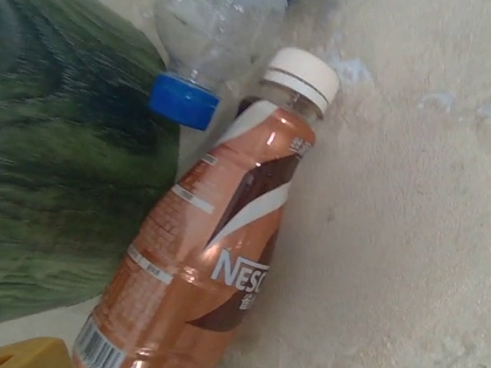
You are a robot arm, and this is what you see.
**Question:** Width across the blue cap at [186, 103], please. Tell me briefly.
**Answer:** Just about 0.7 inches.

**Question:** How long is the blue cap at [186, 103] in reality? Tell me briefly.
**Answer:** Somewhere around 1.1 inches.

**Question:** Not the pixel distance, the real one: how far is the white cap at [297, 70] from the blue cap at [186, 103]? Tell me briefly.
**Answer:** Looks like 2.0 inches.

